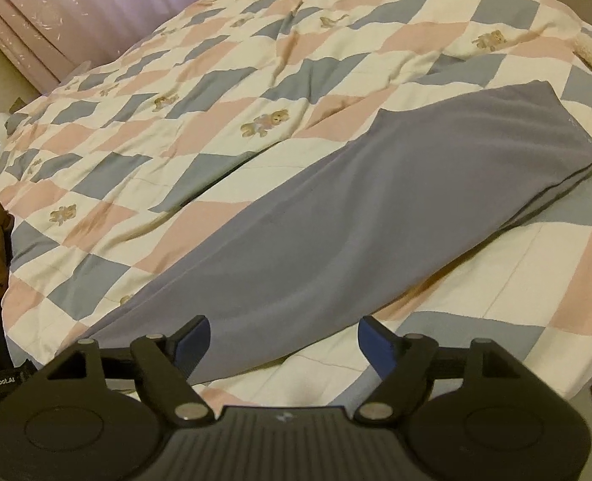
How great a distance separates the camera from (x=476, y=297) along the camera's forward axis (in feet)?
0.833

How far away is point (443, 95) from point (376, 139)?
0.461 ft

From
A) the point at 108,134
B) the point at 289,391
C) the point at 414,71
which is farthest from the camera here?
the point at 108,134

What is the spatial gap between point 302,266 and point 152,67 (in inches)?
32.96

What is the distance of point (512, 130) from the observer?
31.0cm

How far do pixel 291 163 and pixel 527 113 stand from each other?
0.343 metres

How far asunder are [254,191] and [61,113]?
0.889 meters

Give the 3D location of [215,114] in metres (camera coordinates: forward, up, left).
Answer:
(0.533, 0.232, 0.147)

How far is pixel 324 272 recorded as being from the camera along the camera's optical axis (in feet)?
1.039

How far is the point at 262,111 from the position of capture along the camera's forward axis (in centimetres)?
49.1

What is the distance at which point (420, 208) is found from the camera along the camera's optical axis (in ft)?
1.013

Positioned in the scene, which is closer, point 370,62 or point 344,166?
point 344,166

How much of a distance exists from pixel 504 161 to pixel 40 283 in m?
0.775

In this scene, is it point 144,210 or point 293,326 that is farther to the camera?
point 144,210

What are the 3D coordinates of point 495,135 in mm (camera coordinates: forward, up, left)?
(314, 130, -245)

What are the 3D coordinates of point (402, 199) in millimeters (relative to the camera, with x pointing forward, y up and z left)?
(320, 44, -114)

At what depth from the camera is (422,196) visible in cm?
31.3

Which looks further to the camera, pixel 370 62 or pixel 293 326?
pixel 370 62

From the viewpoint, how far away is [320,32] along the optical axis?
573 millimetres

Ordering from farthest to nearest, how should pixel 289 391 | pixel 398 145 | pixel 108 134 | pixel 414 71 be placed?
pixel 108 134
pixel 414 71
pixel 398 145
pixel 289 391

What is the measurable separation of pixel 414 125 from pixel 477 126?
0.274 ft

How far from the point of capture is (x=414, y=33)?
482 millimetres

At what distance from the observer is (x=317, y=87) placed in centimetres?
49.3
